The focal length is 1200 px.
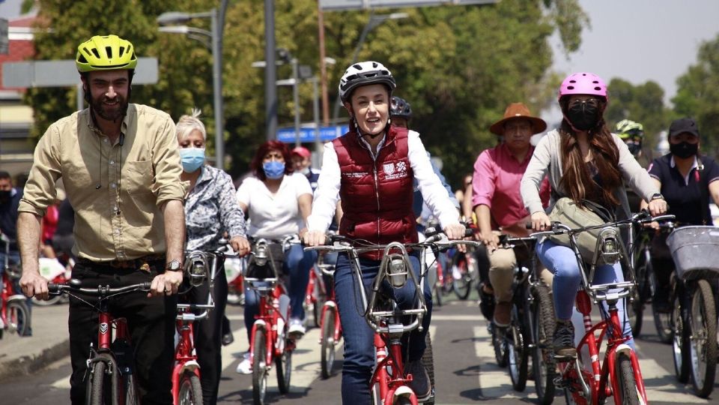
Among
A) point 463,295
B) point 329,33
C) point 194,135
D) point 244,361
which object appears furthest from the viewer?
point 329,33

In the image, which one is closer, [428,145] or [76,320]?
[76,320]

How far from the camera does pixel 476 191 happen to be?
8203 millimetres

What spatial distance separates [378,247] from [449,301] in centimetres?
1304

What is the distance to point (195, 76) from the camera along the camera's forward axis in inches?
1380

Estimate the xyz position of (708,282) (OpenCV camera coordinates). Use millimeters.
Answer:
(2388, 546, 8234)

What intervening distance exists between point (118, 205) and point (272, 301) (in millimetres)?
3732

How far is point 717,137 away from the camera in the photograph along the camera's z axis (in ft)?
228

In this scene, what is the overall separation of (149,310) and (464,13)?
4856 centimetres

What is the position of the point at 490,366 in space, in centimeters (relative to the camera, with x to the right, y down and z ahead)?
(108, 135, 990)

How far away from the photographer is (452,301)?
58.8 feet

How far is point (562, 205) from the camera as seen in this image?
6379 millimetres

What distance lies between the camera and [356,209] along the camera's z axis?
548cm

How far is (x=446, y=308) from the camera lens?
1630cm

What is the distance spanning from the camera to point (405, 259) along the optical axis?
5039 mm

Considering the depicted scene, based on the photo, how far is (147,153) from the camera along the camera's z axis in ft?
16.7

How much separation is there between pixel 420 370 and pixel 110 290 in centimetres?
149

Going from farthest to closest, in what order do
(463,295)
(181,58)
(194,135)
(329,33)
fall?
(329,33) > (181,58) > (463,295) > (194,135)

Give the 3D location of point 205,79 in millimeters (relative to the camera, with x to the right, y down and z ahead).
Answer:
(-4789, -3810, 37406)

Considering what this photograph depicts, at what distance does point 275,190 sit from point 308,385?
158cm

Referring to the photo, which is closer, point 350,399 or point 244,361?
point 350,399

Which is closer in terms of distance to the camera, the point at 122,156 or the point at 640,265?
the point at 122,156

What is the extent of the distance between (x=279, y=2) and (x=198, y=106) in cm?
1328
